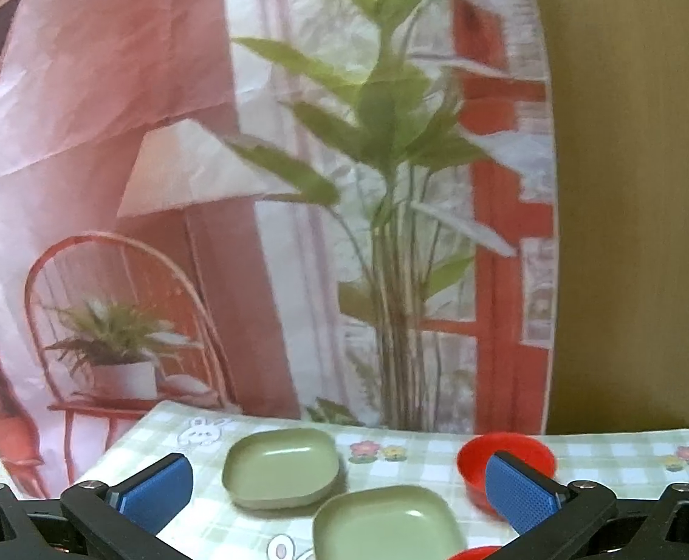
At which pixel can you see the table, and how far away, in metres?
(633, 459), 0.486 metres

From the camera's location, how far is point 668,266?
0.520 metres

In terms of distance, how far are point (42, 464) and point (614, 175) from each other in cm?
125.6

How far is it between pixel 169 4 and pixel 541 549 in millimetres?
700

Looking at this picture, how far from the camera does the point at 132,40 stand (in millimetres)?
547

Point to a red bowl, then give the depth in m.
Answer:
(475, 457), 0.499 m

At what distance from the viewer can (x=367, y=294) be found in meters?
0.624

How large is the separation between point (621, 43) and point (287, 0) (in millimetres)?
439

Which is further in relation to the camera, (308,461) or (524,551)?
(308,461)

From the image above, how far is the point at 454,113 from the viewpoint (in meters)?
0.521

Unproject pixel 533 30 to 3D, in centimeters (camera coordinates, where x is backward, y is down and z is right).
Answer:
(-46.8, -31.9, 23.0)

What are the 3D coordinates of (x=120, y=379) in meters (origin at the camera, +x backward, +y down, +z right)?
(-0.775, 0.179, -0.427)

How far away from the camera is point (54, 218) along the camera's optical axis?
65.2 centimetres

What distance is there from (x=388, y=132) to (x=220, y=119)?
0.726 ft

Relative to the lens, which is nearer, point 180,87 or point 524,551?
point 524,551

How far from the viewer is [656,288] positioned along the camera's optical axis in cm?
53.6

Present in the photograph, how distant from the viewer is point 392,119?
53.8 cm

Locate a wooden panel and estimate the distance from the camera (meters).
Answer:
(651,228), 0.521 meters

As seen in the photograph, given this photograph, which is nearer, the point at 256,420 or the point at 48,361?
the point at 256,420

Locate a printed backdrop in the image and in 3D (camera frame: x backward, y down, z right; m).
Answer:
(238,167), at (-0.589, -0.154, -0.141)

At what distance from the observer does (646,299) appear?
54.7cm
